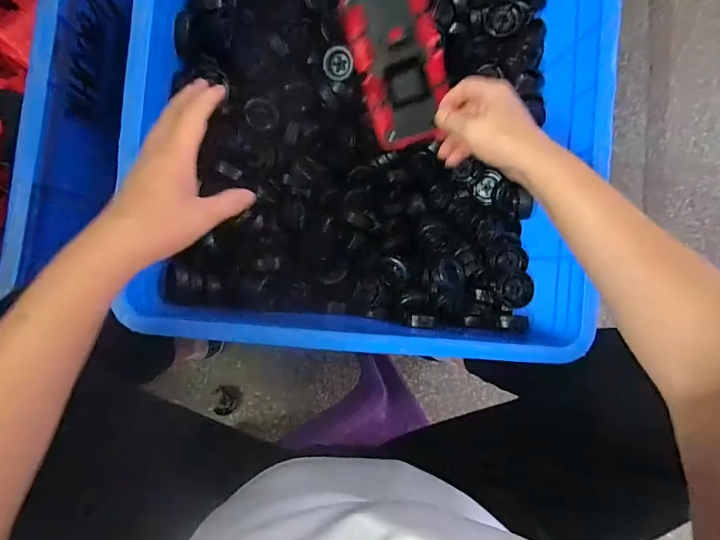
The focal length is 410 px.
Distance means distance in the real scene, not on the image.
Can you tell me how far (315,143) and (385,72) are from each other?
0.16 m

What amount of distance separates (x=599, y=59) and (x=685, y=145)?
0.58 metres

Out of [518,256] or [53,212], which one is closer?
[53,212]

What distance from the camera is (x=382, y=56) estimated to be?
1.309ft

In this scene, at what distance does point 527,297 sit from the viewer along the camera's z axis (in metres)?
0.53

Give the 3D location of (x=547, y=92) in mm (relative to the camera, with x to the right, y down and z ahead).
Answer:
(243, -232, 540)

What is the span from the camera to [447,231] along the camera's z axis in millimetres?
563

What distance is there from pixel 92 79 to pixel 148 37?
5.97 inches

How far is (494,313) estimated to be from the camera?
20.61 inches

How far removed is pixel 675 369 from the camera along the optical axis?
301 mm

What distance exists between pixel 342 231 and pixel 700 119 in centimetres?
83.3

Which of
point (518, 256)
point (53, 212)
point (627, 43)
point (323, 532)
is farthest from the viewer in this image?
point (627, 43)

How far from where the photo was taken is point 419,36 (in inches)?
15.46

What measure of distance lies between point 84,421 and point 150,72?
1.244 ft

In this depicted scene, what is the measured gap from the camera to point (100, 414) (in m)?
0.46

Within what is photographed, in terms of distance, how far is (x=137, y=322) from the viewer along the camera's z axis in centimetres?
38.2

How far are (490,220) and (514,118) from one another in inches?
8.50

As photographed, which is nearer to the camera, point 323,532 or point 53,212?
point 323,532

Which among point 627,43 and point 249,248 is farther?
point 627,43

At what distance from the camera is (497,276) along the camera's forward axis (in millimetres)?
537

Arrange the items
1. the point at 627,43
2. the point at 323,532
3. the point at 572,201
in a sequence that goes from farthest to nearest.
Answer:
the point at 627,43
the point at 572,201
the point at 323,532

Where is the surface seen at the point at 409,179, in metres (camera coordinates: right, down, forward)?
(0.067, -0.126, 0.567)

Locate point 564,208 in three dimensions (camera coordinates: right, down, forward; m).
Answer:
(0.166, -0.051, 0.343)
